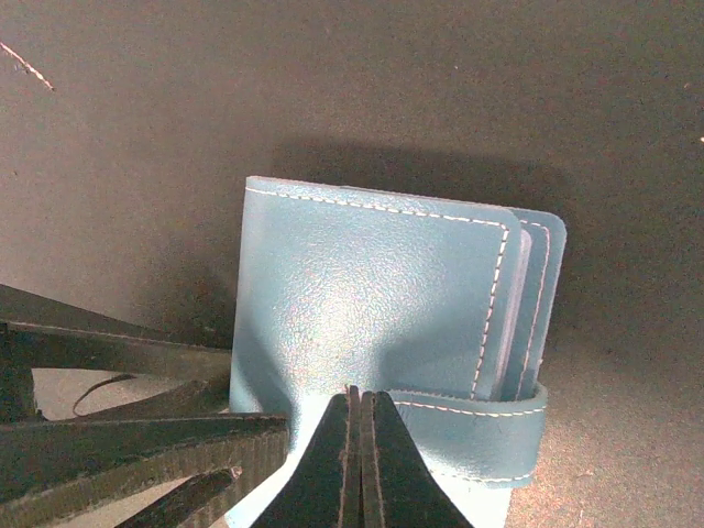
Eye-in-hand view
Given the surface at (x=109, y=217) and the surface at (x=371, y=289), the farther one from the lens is the surface at (x=109, y=217).
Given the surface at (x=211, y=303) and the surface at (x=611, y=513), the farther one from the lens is the surface at (x=211, y=303).
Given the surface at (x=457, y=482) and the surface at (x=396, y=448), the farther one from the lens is the surface at (x=457, y=482).
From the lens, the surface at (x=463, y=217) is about 9.2 cm away.
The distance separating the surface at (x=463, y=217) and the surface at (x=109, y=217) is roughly 12.4 cm.
